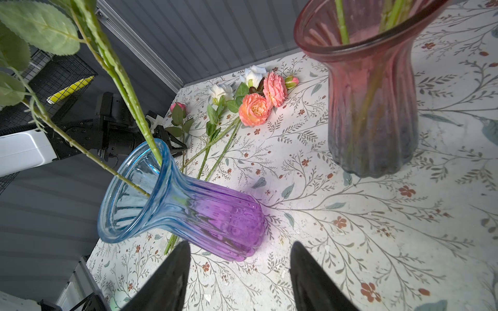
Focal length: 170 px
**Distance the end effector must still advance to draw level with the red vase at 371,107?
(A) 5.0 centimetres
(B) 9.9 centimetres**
B

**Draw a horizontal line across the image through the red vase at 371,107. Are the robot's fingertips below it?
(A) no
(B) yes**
B

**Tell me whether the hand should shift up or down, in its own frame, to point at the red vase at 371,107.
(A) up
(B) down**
A

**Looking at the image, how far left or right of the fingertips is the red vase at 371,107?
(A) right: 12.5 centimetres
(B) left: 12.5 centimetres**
A

